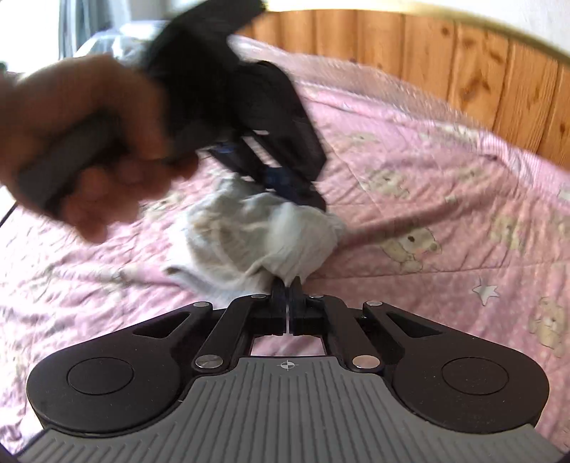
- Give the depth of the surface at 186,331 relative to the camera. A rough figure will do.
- About 7 centimeters.
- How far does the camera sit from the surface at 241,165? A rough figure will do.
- About 21 centimeters.
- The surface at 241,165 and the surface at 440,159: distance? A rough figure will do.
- About 29 centimeters.
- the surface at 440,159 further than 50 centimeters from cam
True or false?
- False.
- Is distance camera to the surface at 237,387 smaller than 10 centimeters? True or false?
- True.
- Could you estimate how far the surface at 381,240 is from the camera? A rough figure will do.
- About 24 centimeters.
